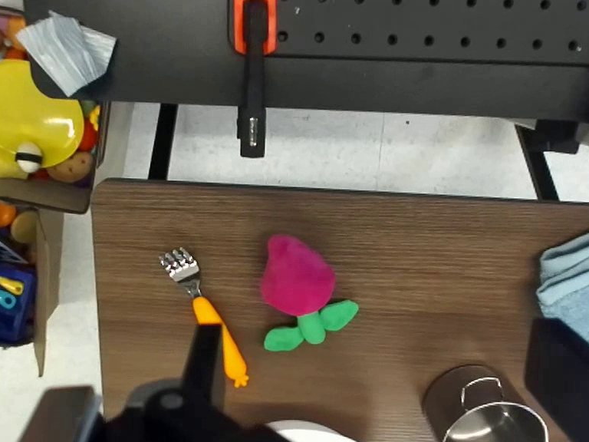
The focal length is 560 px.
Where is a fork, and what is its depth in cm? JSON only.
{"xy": [179, 263], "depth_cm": 50.0}
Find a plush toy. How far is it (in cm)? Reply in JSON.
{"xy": [299, 275], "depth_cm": 46.0}
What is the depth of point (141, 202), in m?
0.481
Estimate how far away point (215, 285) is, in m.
0.513
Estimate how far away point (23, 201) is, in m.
0.942
